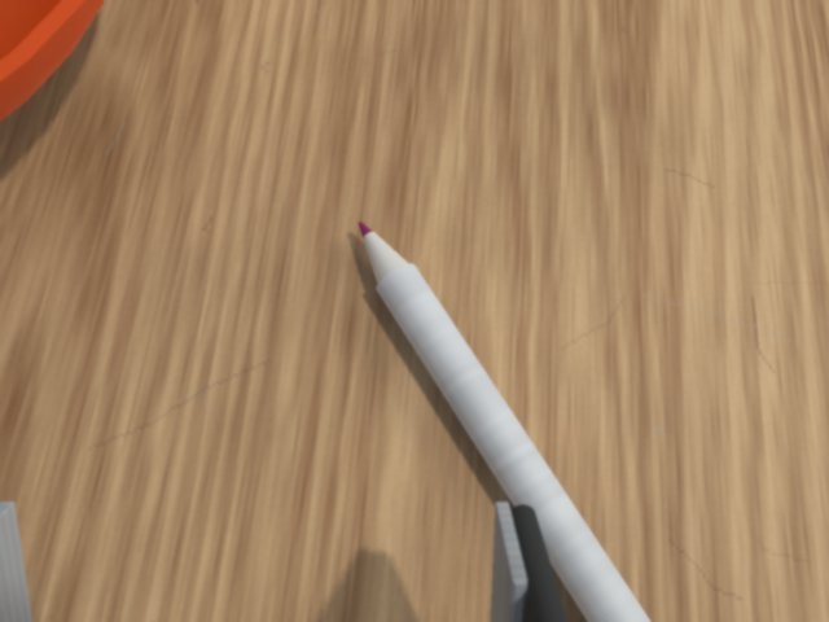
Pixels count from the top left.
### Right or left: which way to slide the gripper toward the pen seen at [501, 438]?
right

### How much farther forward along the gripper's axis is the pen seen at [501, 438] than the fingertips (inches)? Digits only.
1.2

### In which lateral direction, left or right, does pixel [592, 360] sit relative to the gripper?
right

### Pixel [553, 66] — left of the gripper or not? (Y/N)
N.

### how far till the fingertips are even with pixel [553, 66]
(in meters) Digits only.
0.092

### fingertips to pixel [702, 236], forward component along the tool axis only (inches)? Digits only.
2.6

